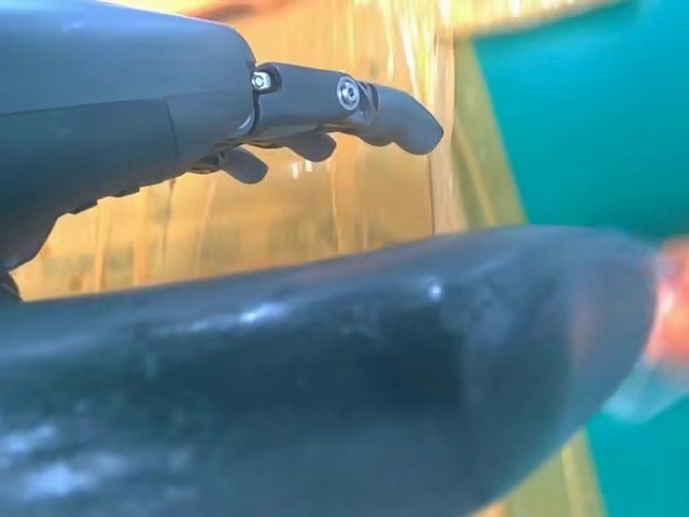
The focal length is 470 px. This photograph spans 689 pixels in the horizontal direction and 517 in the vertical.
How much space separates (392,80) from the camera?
272 millimetres

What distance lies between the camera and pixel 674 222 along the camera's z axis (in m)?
0.198

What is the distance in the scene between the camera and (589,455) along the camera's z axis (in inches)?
6.56

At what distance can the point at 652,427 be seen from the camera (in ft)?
0.545
